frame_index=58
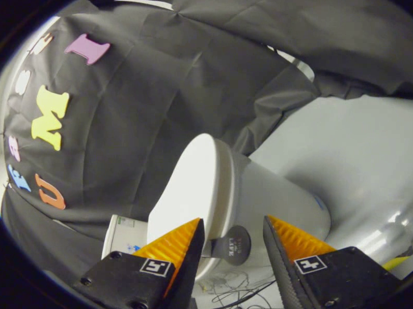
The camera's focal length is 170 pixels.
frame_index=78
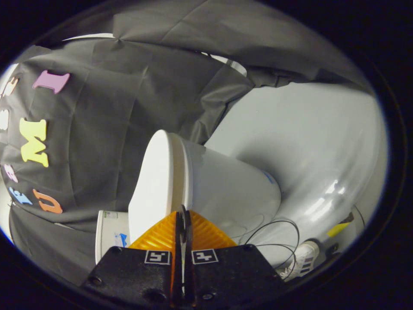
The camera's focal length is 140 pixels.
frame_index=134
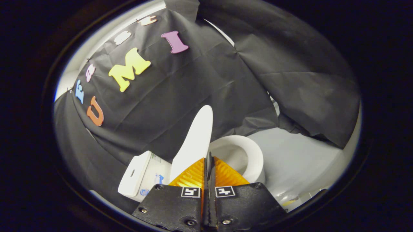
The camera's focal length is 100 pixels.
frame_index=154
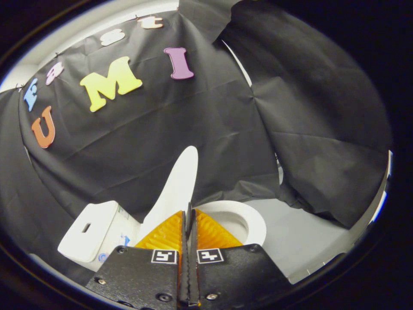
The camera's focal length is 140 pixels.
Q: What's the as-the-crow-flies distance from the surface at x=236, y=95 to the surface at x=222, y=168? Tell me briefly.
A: Around 0.617 m, point to point.
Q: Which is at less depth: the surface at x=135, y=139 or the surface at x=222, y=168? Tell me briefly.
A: the surface at x=135, y=139
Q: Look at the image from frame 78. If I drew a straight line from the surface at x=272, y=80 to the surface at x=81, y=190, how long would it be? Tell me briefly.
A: Roughly 1.539 m.
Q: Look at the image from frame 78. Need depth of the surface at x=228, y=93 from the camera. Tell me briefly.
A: Its depth is about 0.803 m.
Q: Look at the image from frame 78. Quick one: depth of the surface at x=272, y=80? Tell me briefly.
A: The surface at x=272, y=80 sits about 0.539 m away.
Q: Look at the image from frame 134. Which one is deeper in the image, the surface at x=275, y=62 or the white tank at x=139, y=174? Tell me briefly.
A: The surface at x=275, y=62, by depth.
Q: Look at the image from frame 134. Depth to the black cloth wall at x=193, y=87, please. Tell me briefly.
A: About 0.849 m.
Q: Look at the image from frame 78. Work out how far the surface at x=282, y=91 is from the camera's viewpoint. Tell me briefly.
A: Approximately 0.515 m.
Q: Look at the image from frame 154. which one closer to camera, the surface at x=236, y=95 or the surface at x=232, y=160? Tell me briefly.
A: The surface at x=236, y=95, by the look of it.
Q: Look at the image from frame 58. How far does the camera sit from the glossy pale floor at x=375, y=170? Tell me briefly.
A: Roughly 0.283 m from the viewpoint.
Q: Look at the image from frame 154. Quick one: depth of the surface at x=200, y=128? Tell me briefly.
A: I'd estimate 0.935 m.
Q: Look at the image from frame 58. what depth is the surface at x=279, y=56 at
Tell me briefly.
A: Maybe 0.651 m.
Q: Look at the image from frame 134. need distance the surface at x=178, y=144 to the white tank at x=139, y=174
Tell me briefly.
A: About 0.737 m, straight-line.
